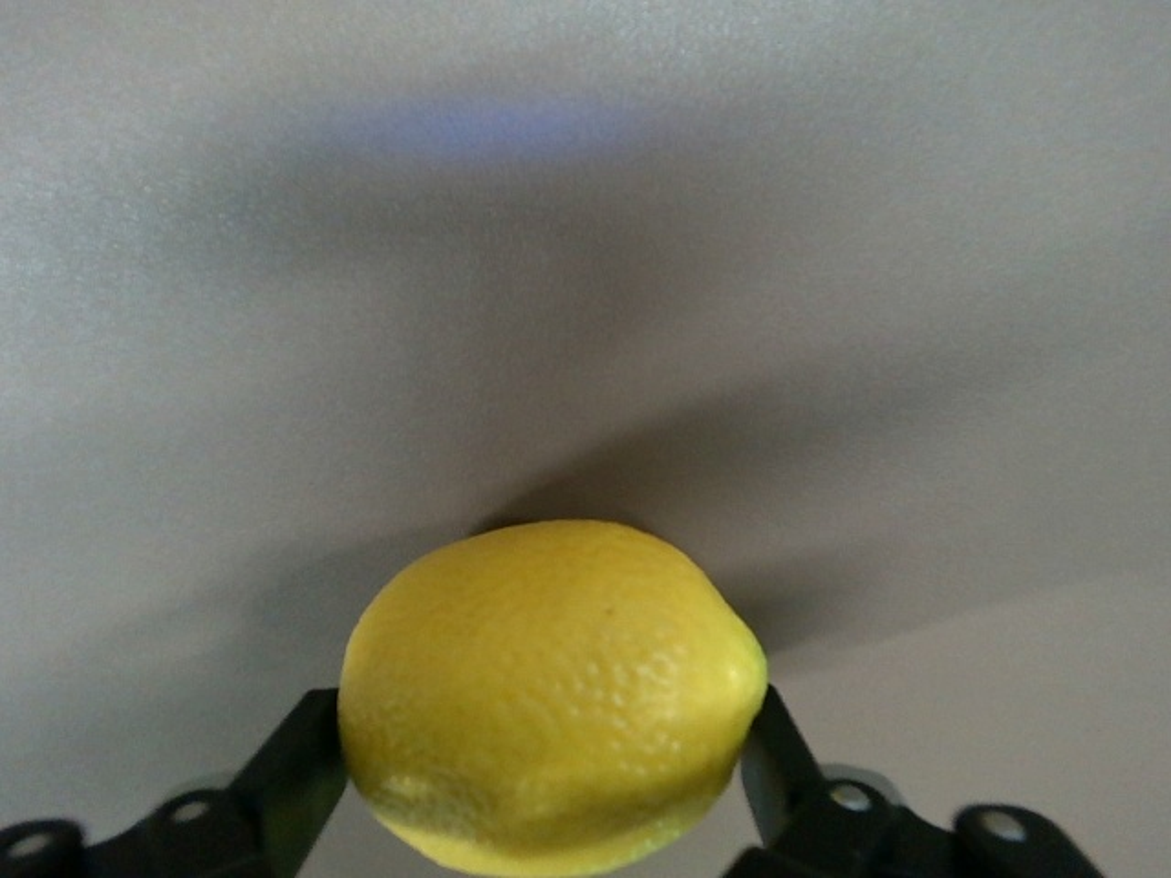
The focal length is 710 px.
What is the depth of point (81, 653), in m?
0.178
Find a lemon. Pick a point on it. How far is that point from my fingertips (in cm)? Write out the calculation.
Where the fingertips would meet: at (543, 699), depth ≈ 16.4 cm
Lemon: at (555, 685), depth ≈ 11.1 cm
Forward = object depth - fingertip depth = 11.1 - 16.4 = -5.3 cm
Right of the fingertips ≈ 0.5 cm
Down from the fingertips ≈ -2.1 cm
Total distance = √(forward² + right² + down²) = √((-5.3)² + 0.5² + (-2.1)²) = 5.7 cm
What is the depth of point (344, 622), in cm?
17.0
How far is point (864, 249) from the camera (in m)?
0.126
